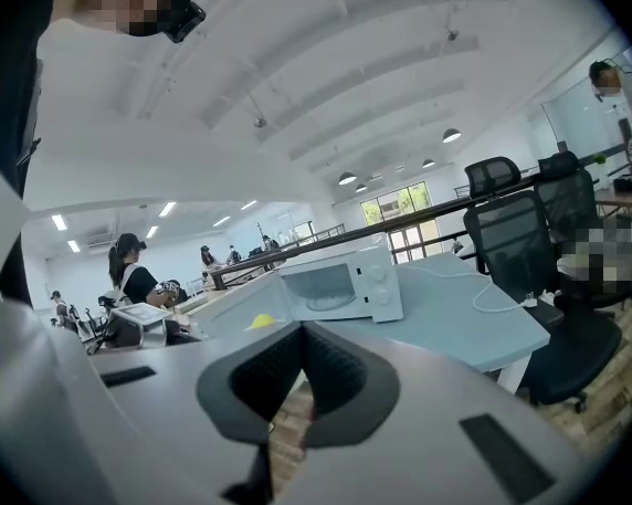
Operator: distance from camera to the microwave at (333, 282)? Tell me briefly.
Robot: The z-distance from the camera to the microwave at (333, 282) is 64.8 cm.
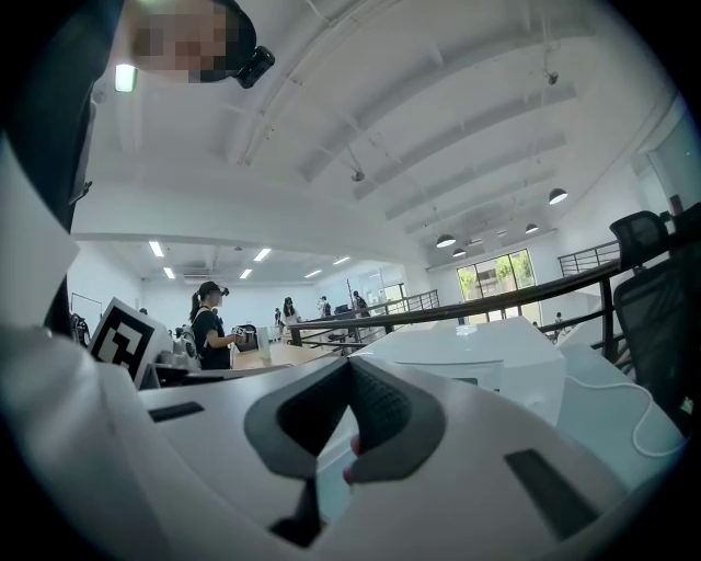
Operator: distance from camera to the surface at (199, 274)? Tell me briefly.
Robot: The z-distance from the camera to the surface at (199, 274) is 412.2 cm.
